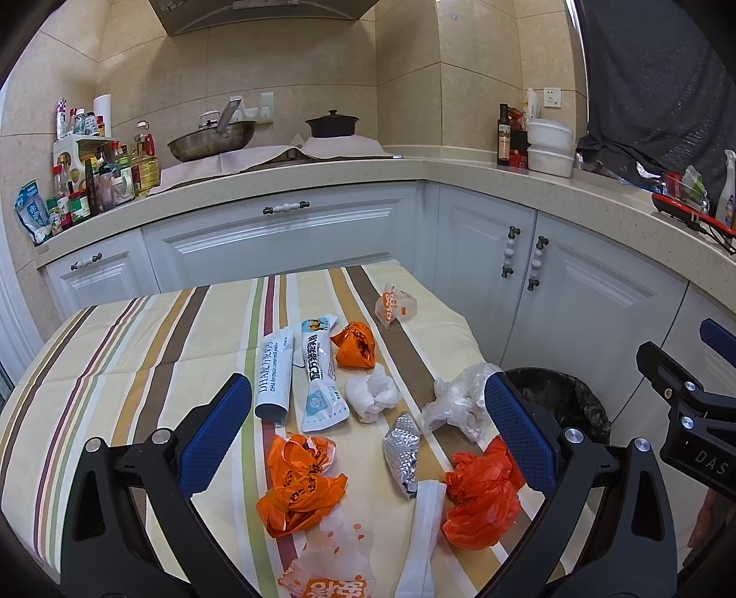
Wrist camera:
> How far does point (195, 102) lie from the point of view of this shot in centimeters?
Roughly 80 cm
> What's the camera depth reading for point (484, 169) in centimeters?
Roughly 55 cm
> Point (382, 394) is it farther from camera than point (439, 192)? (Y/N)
N
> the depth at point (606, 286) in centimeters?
Roughly 37 cm
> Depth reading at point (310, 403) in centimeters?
Roughly 23 cm
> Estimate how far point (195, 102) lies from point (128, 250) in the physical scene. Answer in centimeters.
Roughly 75 cm
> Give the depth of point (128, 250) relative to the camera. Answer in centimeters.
Roughly 52 cm
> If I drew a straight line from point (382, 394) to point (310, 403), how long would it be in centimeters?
Roughly 7 cm
